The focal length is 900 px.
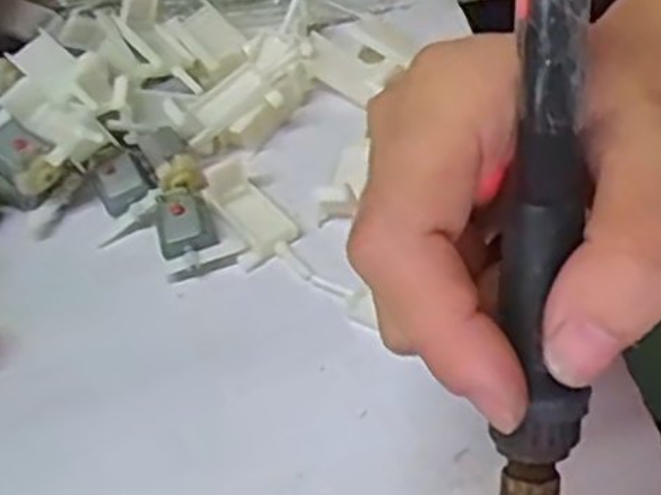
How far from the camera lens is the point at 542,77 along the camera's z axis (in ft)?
0.580

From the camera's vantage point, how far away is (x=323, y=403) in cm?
31.1

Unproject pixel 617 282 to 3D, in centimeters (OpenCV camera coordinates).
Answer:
(5.6, 0.7, 17.0)

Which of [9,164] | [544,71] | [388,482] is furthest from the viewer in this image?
[9,164]

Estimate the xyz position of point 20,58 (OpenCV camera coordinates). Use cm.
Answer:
(-12.1, -7.6, 37.9)

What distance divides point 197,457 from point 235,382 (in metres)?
0.027

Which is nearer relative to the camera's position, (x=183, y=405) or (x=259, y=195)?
(x=183, y=405)

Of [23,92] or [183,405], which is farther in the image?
[23,92]

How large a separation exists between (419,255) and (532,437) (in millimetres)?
46

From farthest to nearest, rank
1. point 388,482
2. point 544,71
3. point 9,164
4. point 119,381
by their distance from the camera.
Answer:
point 9,164 → point 119,381 → point 388,482 → point 544,71

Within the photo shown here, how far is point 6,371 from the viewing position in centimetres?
33.7

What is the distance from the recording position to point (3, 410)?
32.6 centimetres

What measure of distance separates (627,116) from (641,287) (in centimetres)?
4.1

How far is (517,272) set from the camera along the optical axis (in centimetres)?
18.5

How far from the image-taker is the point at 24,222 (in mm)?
375

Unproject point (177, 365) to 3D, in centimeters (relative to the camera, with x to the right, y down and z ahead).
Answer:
(-5.1, 4.0, 32.8)

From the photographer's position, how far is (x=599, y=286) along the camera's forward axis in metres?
0.171

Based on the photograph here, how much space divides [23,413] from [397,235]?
7.71 inches

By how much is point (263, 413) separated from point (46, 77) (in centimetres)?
16.3

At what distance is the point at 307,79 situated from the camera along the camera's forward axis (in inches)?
15.67

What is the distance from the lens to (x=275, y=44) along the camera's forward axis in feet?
1.280

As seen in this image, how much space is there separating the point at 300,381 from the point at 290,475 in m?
0.033

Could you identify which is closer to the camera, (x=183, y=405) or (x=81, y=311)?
(x=183, y=405)
